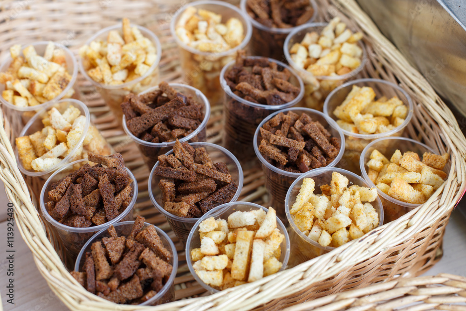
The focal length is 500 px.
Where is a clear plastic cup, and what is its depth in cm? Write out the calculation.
Location: (285, 177)
Edge pixels: (268, 204), (323, 114)
Apparent span = √((323 − 268)² + (204 − 114)²) = 105 px
Real span ≈ 9.2 cm
Distance from the camera = focal length × real span ÷ apparent span = 500 × 9.2 ÷ 105 = 43.8 cm
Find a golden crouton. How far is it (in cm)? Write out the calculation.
Location: (25, 151)
Edge pixels: (22, 136), (30, 169)
Apparent span = √((30 − 22)² + (169 − 136)²) = 34 px
Real span ≈ 2.8 cm
Distance from the camera = focal length × real span ÷ apparent span = 500 × 2.8 ÷ 34 = 41.2 cm
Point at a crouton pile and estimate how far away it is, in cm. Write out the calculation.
Location: (127, 265)
Edge pixels: (78, 282), (171, 250)
Apparent span = √((171 − 78)² + (282 − 250)²) = 98 px
Real span ≈ 6.7 cm
Distance from the camera = focal length × real span ÷ apparent span = 500 × 6.7 ÷ 98 = 34.2 cm
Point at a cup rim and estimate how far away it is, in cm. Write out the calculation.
Location: (215, 215)
Edge pixels: (185, 247), (284, 224)
Apparent span = √((284 − 185)² + (247 − 224)²) = 102 px
Real span ≈ 7.3 cm
Distance from the camera = focal length × real span ÷ apparent span = 500 × 7.3 ÷ 102 = 35.8 cm
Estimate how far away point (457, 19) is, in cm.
41.4
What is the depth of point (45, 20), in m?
0.553
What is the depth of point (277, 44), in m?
0.559
